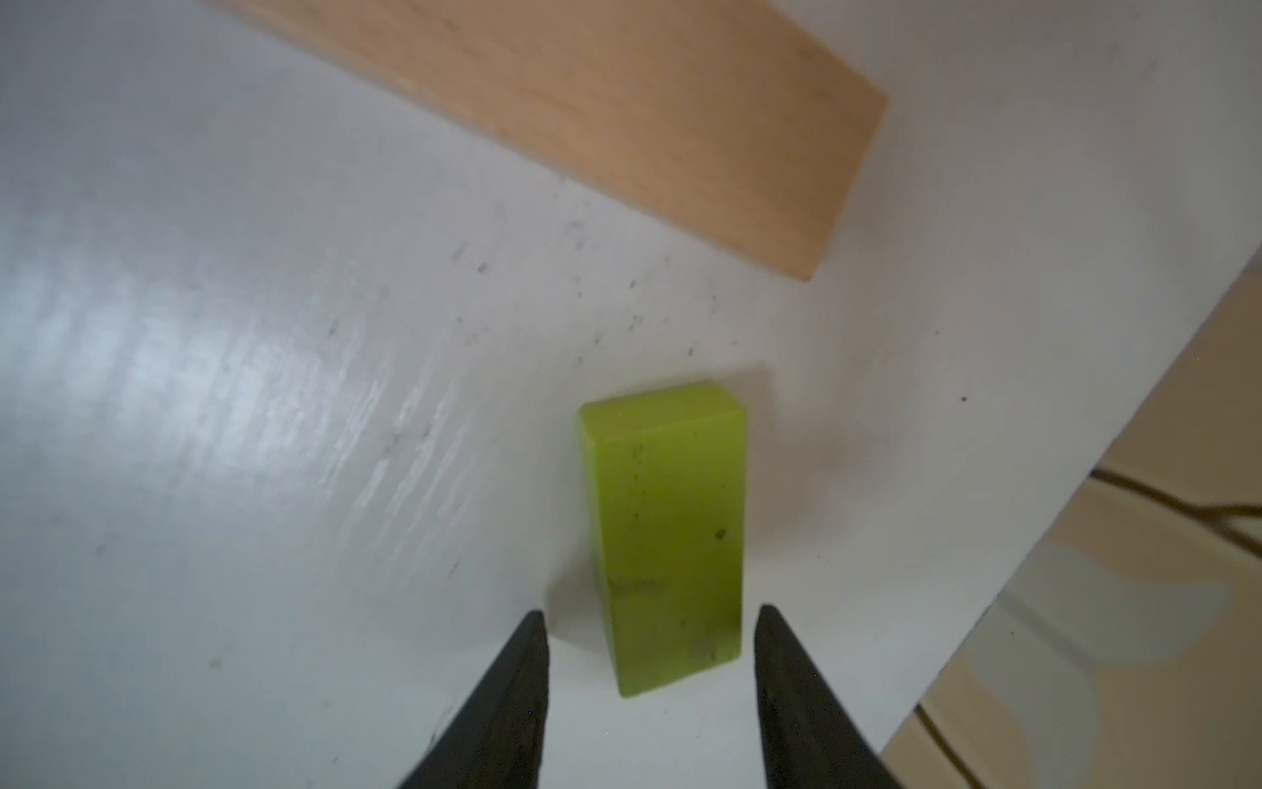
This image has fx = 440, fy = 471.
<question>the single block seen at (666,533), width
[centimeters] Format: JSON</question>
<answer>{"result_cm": 3.0}</answer>
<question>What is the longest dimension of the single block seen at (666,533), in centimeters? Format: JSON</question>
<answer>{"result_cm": 5.8}</answer>
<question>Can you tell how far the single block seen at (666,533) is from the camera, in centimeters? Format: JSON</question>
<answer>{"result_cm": 8.3}</answer>
